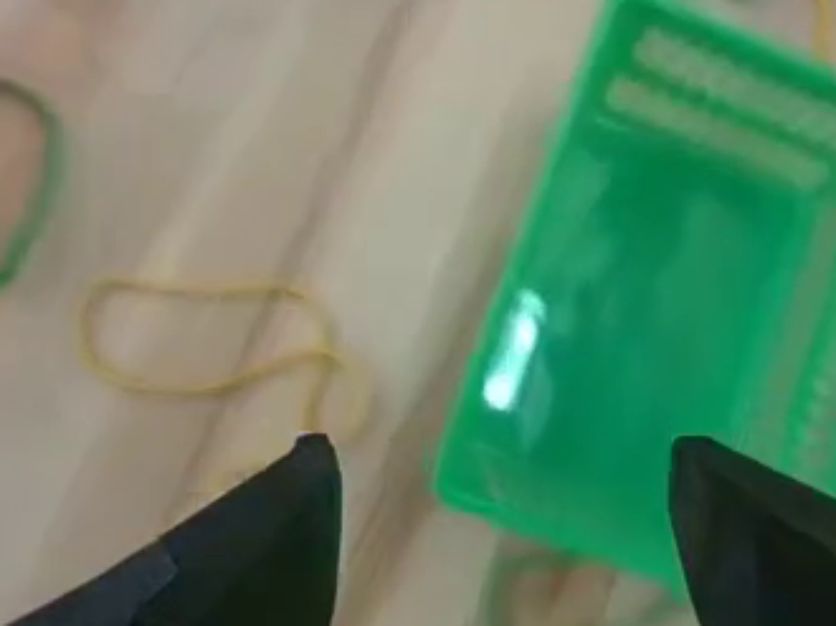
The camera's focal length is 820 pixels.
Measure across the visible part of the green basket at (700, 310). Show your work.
Actual span: about 15.0 cm
Opposite edges: (612, 565), (802, 57)
Span in the image = sqrt((802 - 612)^2 + (565 - 57)^2) = 542 px
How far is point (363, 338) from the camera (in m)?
0.27
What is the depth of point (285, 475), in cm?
9.1
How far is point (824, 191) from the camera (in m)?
0.27
